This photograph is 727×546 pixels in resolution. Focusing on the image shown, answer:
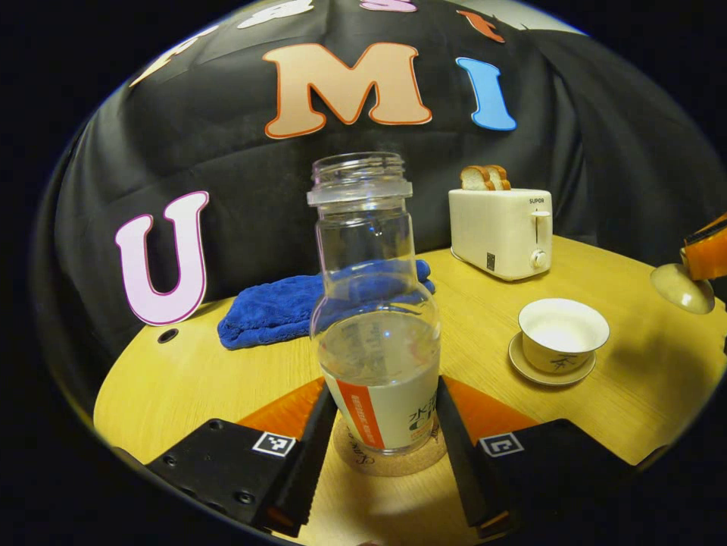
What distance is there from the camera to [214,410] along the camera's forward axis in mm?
180

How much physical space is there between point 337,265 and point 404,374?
0.054 m

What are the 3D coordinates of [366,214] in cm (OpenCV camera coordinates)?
(0.1, -2.2, 7.7)

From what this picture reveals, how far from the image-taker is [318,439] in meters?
0.079

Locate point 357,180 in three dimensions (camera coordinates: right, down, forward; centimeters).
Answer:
(-0.3, -3.5, 7.5)

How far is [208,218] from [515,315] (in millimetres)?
566

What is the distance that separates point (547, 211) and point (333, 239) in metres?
0.369

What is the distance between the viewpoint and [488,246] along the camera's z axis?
1.151 feet

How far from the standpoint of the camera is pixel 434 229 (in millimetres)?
550

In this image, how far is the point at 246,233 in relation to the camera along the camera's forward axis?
454 mm

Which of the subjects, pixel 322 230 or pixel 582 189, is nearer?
pixel 322 230

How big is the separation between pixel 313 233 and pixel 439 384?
43.9 centimetres

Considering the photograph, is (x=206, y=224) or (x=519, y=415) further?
(x=206, y=224)

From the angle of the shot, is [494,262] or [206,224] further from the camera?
[206,224]

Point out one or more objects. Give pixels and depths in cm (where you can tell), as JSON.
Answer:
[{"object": "round cork coaster", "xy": [389, 463]}, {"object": "water bottle", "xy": [372, 318]}, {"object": "pale teacup", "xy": [562, 333], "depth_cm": 16.0}, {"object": "cream toaster", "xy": [497, 232], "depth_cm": 32.2}, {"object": "folded blue towel", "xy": [298, 304], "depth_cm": 34.6}]

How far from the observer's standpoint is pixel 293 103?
349 mm

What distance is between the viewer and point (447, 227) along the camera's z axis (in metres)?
0.553

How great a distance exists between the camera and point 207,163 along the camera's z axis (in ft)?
1.183
